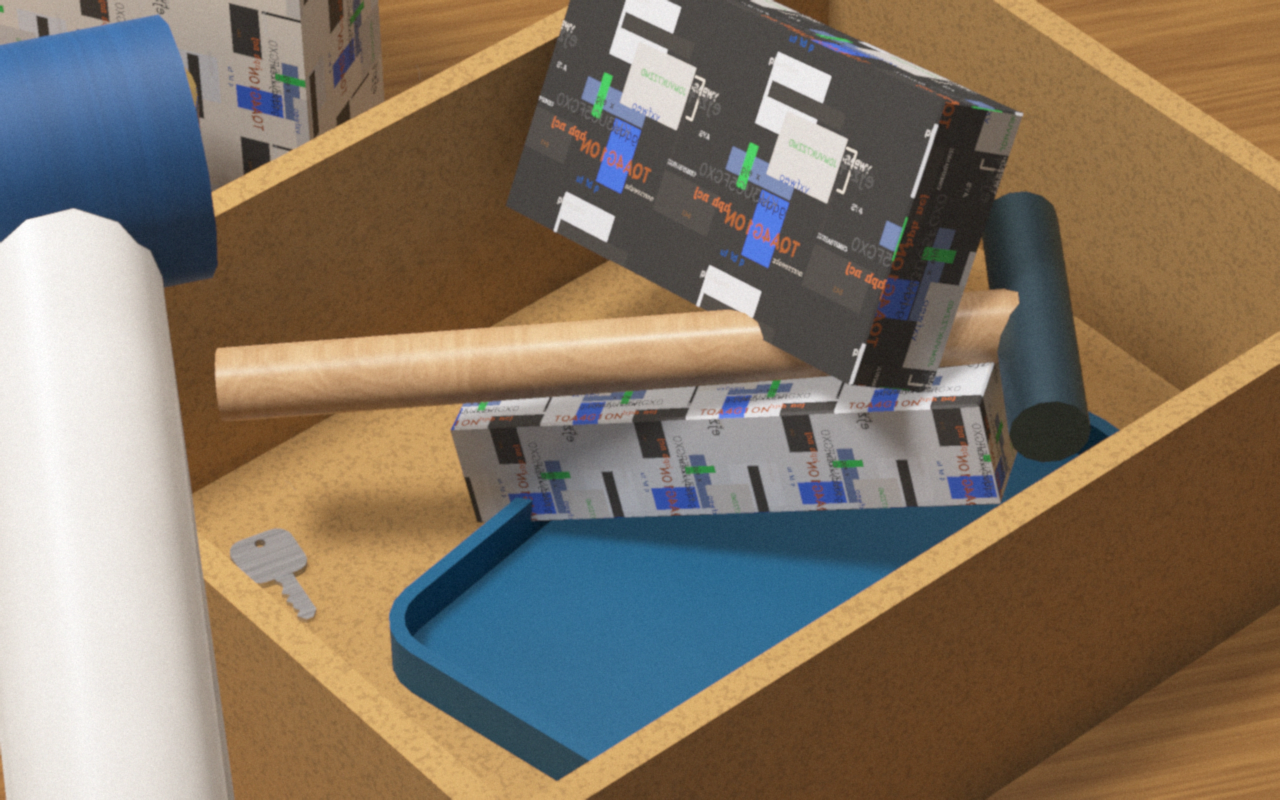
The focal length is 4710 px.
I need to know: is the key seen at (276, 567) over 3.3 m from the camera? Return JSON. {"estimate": false}
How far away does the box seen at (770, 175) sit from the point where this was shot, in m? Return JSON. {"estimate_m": 1.58}
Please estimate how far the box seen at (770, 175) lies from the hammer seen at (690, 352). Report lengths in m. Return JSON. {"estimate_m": 0.07}
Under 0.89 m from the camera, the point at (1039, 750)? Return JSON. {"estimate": false}
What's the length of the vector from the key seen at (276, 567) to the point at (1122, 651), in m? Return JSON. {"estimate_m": 0.30}
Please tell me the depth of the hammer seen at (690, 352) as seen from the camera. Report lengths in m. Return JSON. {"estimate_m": 1.58}
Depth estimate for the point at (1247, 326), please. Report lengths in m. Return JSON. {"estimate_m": 1.65}
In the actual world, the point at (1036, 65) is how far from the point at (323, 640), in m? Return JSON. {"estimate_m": 0.33}
